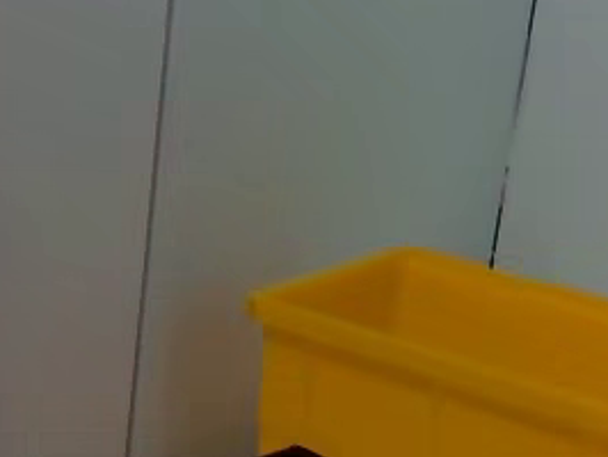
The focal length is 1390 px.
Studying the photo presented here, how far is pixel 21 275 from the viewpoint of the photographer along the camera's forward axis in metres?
0.544

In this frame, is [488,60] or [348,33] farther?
[488,60]

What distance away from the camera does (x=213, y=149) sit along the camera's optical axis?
0.630 meters

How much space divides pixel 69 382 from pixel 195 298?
8.4 cm

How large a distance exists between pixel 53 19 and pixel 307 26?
0.584ft

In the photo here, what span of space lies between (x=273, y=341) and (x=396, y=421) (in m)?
0.065

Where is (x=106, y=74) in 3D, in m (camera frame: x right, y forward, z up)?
(-0.080, 0.557, 0.062)

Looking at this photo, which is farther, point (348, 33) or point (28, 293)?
point (348, 33)

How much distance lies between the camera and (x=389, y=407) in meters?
0.562

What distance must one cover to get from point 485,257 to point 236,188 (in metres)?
0.324

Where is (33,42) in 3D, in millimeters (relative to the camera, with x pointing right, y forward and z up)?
(-102, 519, 70)

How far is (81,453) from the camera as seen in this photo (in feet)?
1.975

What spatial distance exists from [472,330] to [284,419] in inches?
4.77

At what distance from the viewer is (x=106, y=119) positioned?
22.17 inches

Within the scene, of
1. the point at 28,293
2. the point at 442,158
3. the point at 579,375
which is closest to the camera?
the point at 28,293

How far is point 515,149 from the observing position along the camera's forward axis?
0.929m

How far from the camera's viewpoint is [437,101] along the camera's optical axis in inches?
32.02

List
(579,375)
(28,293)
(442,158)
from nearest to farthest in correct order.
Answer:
(28,293), (579,375), (442,158)

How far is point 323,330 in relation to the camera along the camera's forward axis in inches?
22.49

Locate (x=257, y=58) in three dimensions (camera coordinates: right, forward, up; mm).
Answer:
(-22, 643, 79)

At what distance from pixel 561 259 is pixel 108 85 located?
1.491ft

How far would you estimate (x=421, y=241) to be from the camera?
0.840m

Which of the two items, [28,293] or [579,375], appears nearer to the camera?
[28,293]
